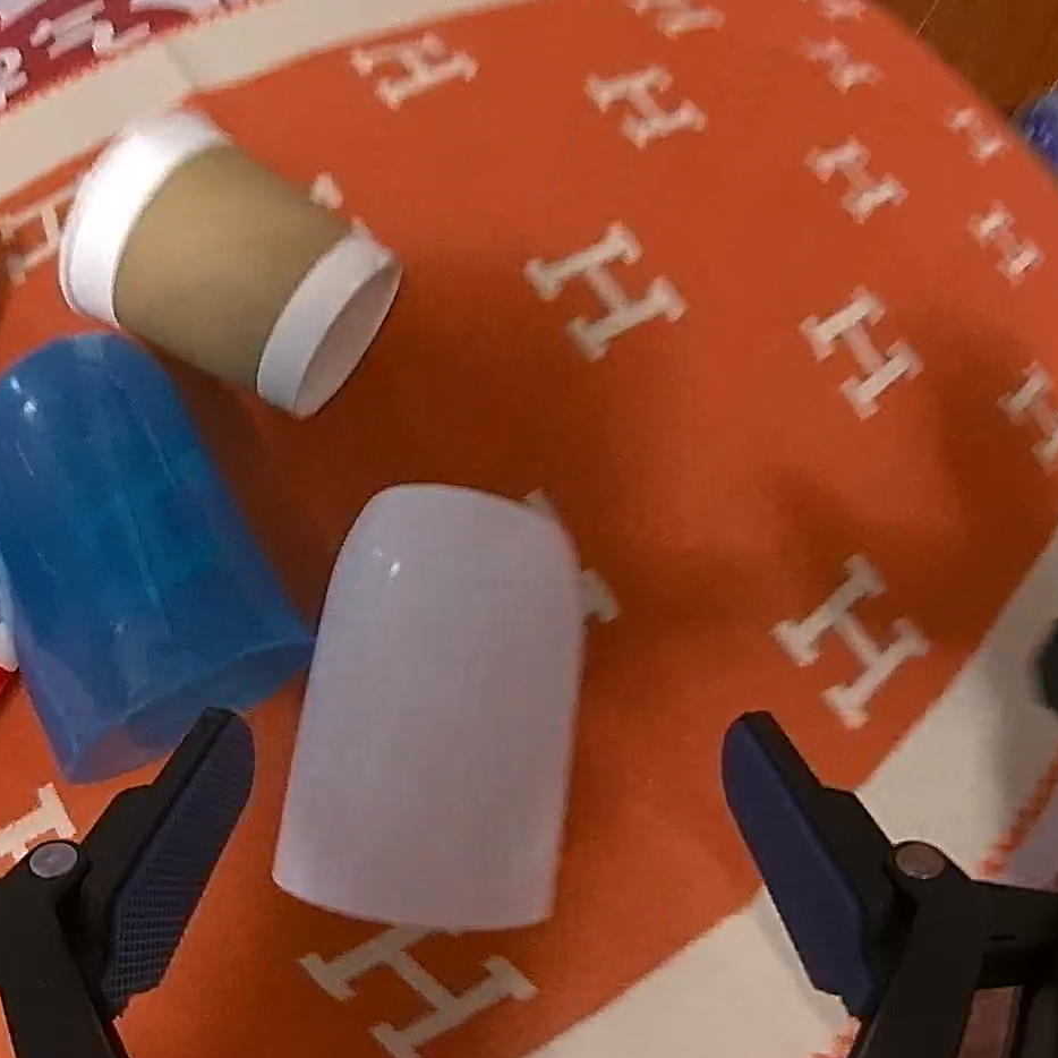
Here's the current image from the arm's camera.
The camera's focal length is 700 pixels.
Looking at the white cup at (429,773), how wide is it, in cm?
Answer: It measures about 6.2 cm.
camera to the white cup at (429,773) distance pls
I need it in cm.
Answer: Around 13.6 cm.
